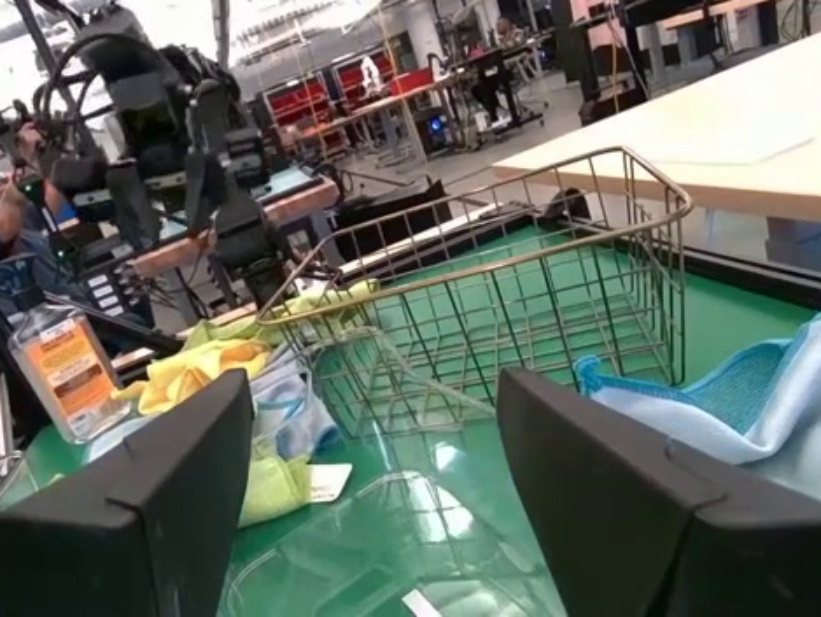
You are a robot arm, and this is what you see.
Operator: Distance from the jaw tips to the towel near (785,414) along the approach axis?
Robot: 13.6 cm
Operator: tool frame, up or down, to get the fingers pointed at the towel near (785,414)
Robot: down
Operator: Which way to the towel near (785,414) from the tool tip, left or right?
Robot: right
